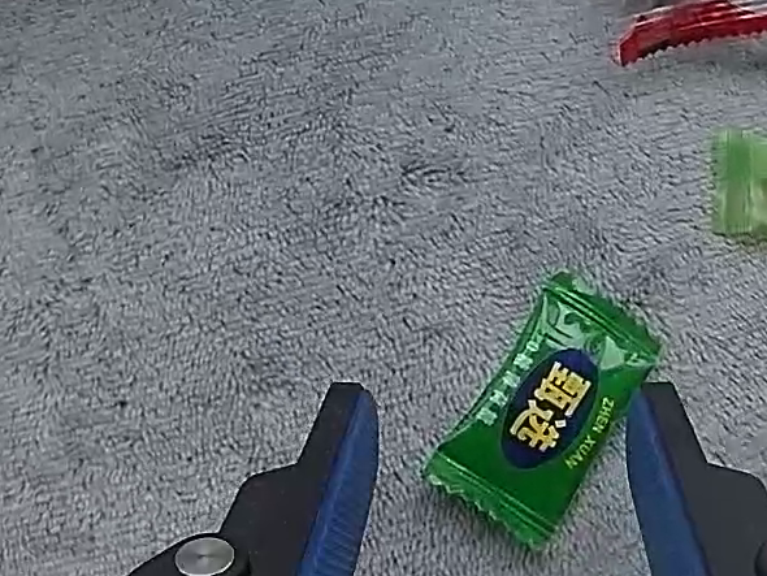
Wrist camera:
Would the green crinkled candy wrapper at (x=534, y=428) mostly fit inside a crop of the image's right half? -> yes
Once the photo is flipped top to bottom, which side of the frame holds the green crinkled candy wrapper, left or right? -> right
